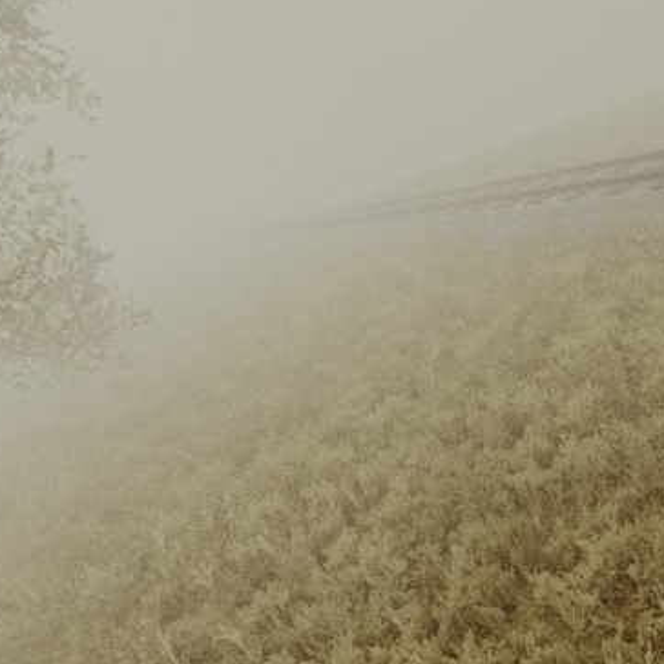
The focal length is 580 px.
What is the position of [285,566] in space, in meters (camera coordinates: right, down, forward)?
(-0.46, 2.40, 5.81)

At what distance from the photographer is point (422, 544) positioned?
5.73 meters

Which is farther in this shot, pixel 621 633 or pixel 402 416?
pixel 402 416

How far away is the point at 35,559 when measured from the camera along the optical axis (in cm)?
944

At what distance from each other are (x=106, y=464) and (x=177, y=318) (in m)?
11.3

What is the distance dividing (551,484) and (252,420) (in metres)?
6.63

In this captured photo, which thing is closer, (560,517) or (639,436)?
(639,436)

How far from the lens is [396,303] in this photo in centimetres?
1238

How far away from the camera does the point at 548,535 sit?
4.72m

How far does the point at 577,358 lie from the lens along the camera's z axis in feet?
20.8

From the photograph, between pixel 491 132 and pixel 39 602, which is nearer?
pixel 39 602

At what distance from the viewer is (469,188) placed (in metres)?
19.6

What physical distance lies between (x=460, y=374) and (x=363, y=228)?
1523 centimetres

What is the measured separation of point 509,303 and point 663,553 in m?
6.61

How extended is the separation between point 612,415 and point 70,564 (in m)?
7.13

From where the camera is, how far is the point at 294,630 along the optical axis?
526 centimetres

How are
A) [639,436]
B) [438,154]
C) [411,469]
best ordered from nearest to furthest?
[639,436], [411,469], [438,154]

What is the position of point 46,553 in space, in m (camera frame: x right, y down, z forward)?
(-4.09, 3.26, 8.77)

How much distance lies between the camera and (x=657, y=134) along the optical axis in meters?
16.5

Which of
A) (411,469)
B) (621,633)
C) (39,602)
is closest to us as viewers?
(621,633)
